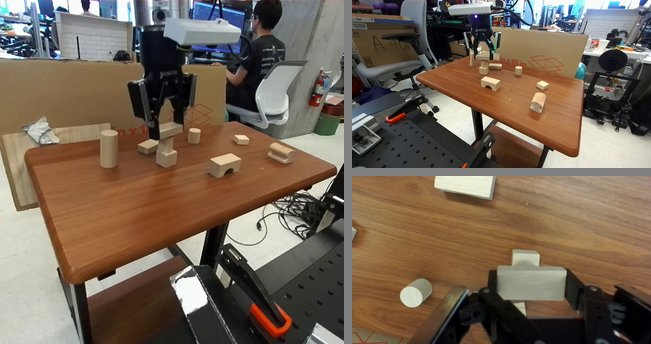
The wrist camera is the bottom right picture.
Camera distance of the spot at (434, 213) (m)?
0.227 m.
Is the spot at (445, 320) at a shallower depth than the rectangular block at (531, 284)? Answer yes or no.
Yes.
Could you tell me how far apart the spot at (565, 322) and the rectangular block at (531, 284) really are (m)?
0.074 m.
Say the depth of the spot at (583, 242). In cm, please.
22.4 cm.
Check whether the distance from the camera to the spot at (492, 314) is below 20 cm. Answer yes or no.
Yes.
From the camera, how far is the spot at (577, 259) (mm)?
229 mm.
